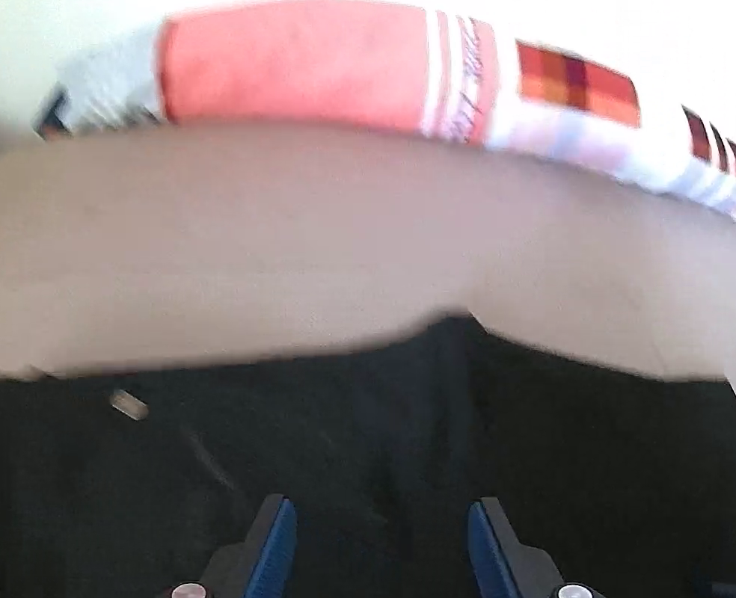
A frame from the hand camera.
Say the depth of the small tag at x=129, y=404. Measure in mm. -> 218
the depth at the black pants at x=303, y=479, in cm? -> 21.0
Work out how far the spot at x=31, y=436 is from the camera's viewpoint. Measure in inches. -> 7.5
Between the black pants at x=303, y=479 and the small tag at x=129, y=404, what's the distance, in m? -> 0.103
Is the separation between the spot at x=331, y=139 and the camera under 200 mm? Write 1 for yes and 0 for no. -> 0
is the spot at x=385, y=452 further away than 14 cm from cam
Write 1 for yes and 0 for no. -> 1
